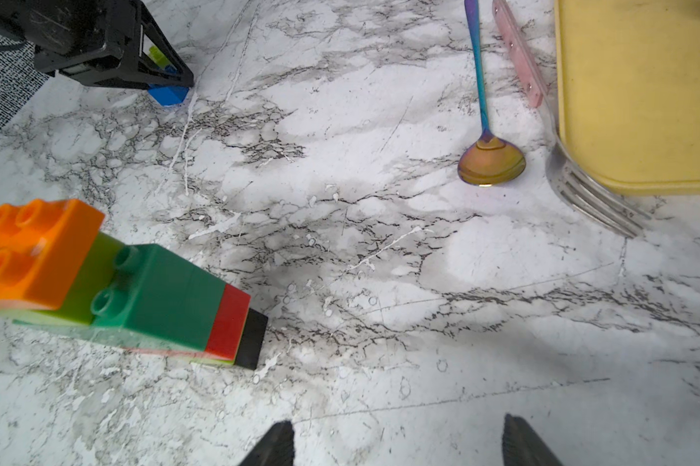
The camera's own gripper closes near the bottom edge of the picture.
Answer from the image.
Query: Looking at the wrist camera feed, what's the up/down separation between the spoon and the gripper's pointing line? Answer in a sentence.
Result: You need 4.4cm up.
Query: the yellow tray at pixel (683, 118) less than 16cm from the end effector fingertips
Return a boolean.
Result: false
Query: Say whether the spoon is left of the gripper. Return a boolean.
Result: false
